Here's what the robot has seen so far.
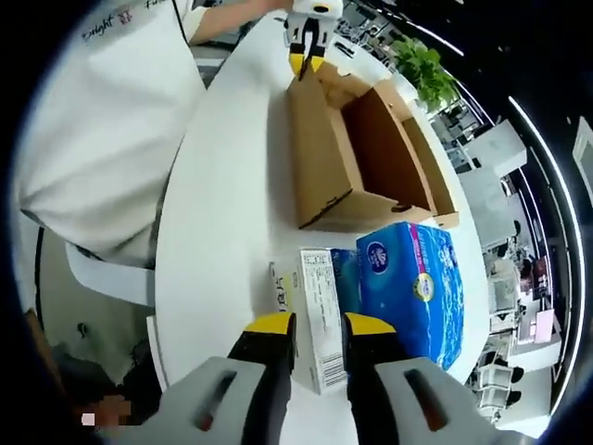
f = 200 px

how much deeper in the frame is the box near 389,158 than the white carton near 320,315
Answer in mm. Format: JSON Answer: {"answer_mm": 160}
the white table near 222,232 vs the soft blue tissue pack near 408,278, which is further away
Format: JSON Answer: {"answer": "white table"}
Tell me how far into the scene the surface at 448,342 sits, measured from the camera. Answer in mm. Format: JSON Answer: {"answer_mm": 106}
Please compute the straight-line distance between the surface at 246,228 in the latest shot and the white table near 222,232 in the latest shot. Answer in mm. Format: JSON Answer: {"answer_mm": 26}
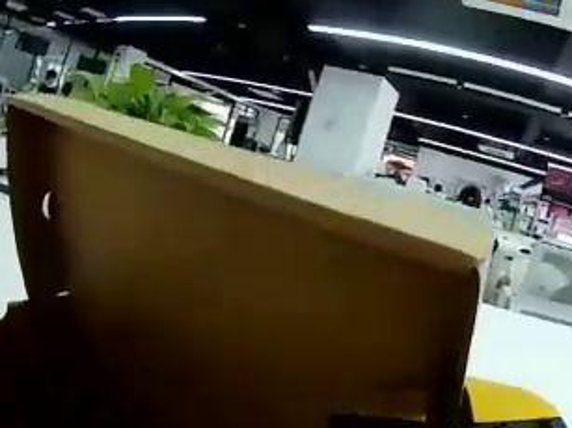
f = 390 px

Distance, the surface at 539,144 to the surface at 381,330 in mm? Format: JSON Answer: {"answer_mm": 5188}
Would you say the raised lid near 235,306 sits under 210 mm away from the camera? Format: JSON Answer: {"answer": true}
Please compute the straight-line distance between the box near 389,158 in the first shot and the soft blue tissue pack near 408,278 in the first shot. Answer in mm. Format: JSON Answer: {"answer_mm": 237}
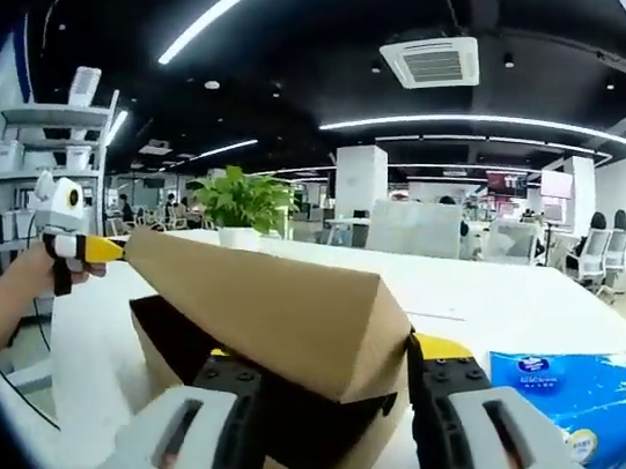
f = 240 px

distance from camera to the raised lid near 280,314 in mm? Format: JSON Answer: {"answer_mm": 85}
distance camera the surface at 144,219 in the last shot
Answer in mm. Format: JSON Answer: {"answer_mm": 4950}
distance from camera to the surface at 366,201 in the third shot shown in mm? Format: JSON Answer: {"answer_mm": 5578}
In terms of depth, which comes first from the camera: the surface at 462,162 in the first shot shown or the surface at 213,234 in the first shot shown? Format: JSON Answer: {"answer": "surface at 213,234 in the first shot shown"}
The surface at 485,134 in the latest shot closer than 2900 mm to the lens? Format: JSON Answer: {"answer": false}
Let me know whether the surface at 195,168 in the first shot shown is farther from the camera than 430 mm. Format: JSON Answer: {"answer": false}
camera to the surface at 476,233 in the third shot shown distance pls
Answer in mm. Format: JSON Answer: {"answer_mm": 2373}
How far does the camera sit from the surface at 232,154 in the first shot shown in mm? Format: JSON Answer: {"answer_mm": 209}
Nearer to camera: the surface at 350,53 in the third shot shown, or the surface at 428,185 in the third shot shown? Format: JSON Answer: {"answer": "surface at 350,53 in the third shot shown"}
